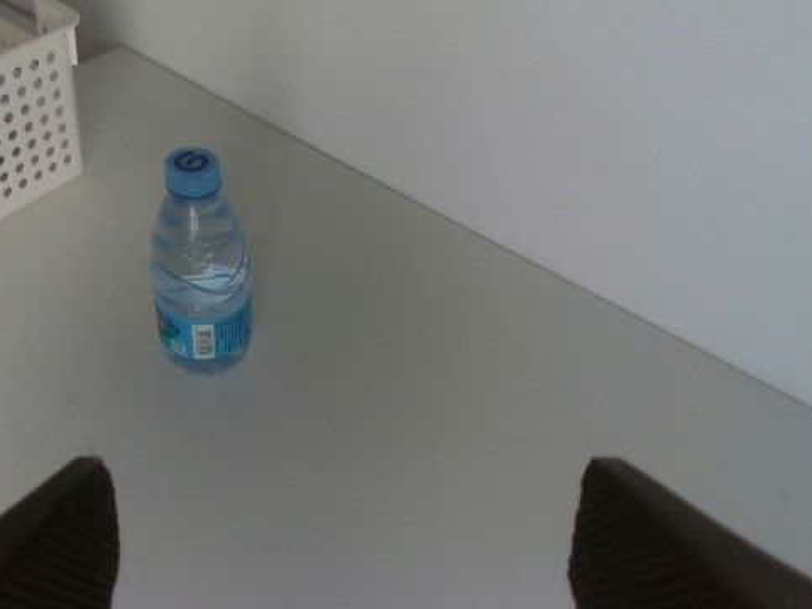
The bottle at pixel (202,263) sits on which side of the fingers, left or right? Answer in JSON. -> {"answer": "left"}
If the hand keeps moving straight where it points, how far until the fingertips are level with the bottle at pixel (202,263)? Report lengths in m. A rough figure will do. Answer in JSON. -> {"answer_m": 0.34}
